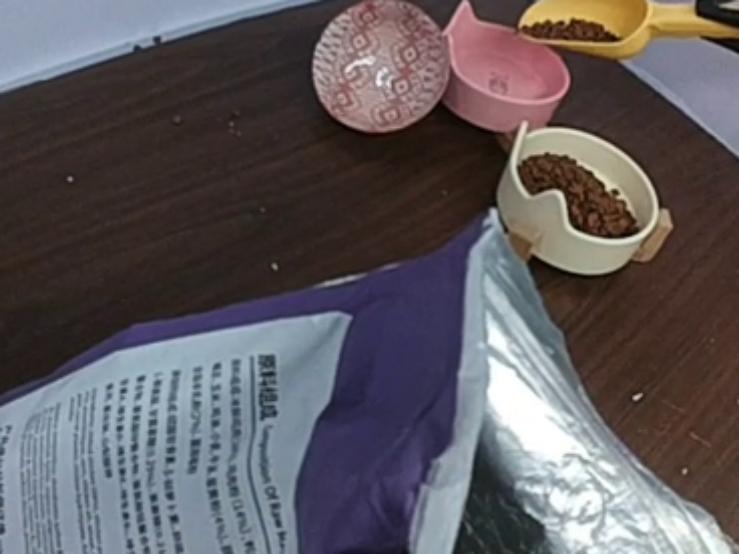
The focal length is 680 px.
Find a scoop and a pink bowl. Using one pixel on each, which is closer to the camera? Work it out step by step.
Scoop: pixel (639, 21), depth ~ 52.2 cm
Pink bowl: pixel (380, 65), depth ~ 59.1 cm
Compare the depths: 52.2 < 59.1
Answer: scoop
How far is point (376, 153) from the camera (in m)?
0.563
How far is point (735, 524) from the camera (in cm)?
40.2
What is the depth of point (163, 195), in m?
0.480
